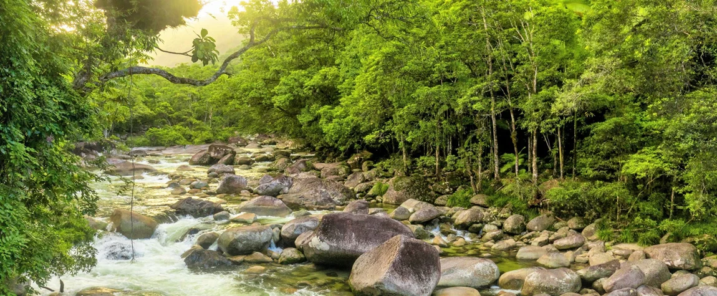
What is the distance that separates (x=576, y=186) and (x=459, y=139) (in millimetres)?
6216

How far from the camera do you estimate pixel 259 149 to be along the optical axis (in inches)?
1662

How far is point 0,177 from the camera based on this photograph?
4797mm

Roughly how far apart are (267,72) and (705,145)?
80.5 ft

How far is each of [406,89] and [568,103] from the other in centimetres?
718

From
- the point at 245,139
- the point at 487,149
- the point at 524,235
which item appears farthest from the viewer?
the point at 245,139

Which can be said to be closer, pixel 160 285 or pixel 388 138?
pixel 160 285

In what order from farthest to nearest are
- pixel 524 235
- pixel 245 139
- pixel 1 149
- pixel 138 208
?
1. pixel 245 139
2. pixel 138 208
3. pixel 524 235
4. pixel 1 149

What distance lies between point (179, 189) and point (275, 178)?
14.4ft

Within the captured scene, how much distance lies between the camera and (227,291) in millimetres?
9531

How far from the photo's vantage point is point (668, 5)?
8.96 meters

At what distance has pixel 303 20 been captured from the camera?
7.24 meters

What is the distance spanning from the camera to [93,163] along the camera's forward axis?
22.2 ft

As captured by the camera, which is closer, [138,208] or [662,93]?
[662,93]

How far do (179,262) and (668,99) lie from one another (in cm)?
1204

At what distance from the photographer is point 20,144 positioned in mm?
4516

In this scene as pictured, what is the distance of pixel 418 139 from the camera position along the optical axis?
18500 millimetres

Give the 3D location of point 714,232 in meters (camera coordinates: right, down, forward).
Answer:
(8.61, 2.05, 10.63)

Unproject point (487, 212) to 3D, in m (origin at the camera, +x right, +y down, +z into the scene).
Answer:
(4.64, 2.30, 15.78)

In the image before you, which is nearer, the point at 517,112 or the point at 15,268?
the point at 15,268

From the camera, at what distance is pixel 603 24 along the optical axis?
10805 mm

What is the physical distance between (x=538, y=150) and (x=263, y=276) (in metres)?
14.3

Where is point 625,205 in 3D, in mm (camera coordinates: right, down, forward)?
(7644, 1659, 12594)
